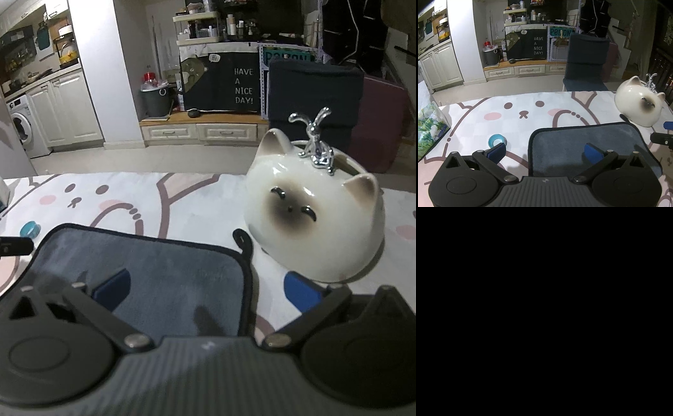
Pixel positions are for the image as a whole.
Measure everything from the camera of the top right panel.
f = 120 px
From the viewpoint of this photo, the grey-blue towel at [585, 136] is 25.5cm away.
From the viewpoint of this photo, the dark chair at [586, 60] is 90.2cm away.
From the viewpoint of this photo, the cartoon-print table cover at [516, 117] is 29.5cm away.
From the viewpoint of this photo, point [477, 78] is 173.2cm away.
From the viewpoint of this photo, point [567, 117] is 30.1cm away.
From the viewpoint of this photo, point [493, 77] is 176.9cm away.
